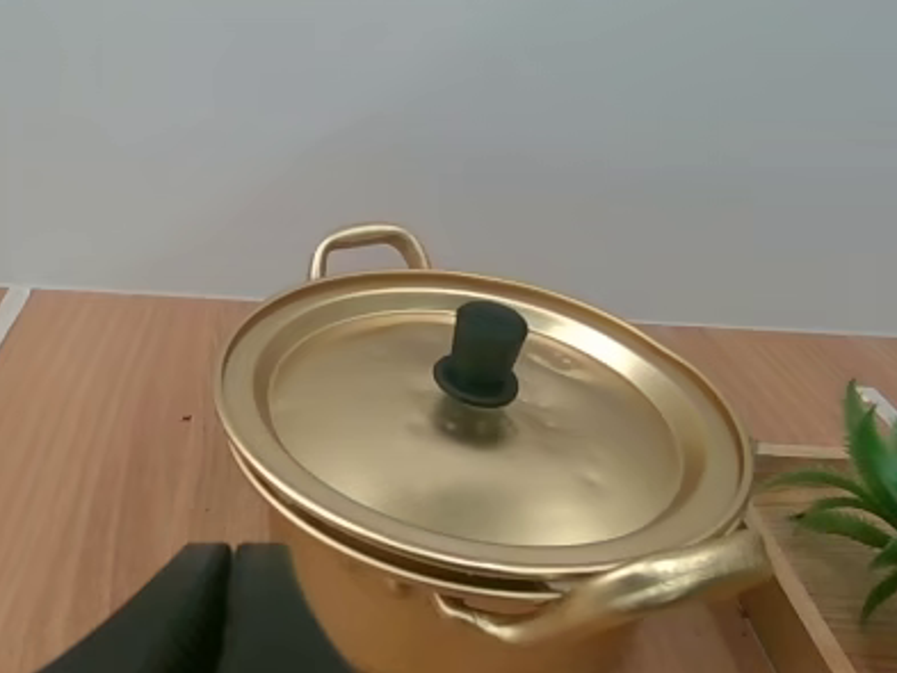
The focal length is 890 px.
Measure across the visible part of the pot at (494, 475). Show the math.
Physical span ≈ 18.8 cm
Edge pixels: (361, 226), (610, 665)
Span in pixels = √((610 - 361)² + (665 - 226)²) = 505 px
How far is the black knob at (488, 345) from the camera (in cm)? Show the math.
Physical span ≈ 3.3 cm
Edge pixels: (466, 403), (505, 306)
Span in pixels = √((505 - 466)² + (403 - 306)²) = 105 px
Distance = focal length × physical span / span in pixels = 890 × 3.3 / 105 = 28.0 cm
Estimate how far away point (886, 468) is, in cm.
29.8
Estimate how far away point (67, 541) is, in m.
0.33
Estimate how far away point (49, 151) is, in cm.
45.3
